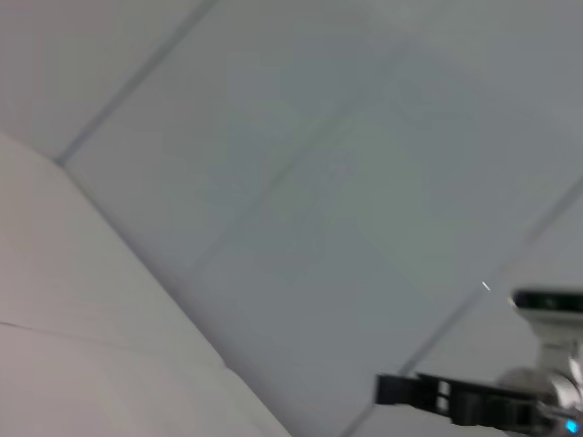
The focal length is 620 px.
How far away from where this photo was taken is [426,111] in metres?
1.010

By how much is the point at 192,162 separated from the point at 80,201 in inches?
8.48

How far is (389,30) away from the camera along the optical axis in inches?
42.22

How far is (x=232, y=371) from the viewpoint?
96.4cm

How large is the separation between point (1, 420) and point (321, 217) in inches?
25.65

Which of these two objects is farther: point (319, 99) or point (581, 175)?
point (319, 99)

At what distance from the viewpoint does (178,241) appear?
1.091 metres

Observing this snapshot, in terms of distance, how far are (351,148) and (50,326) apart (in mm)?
584

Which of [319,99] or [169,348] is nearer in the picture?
[169,348]

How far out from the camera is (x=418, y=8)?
3.503ft

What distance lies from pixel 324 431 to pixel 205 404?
248 millimetres

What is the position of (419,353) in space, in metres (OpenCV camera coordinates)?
(0.187, 0.198, 0.912)

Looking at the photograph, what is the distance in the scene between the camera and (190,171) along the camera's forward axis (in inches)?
44.21

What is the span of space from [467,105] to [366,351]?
0.419 metres

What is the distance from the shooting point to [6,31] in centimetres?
99.3

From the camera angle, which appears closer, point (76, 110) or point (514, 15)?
point (514, 15)

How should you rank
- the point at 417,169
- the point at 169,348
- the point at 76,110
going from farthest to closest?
the point at 76,110
the point at 417,169
the point at 169,348

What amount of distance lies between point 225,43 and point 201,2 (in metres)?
0.105

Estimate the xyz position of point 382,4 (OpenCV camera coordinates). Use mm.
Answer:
(160, -376, 1092)

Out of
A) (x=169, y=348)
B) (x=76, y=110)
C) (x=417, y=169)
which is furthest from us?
(x=76, y=110)

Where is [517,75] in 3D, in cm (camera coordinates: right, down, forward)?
(35.4, -22.4, 97.9)

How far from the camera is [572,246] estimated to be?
0.884m

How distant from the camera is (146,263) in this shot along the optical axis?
3.606 ft
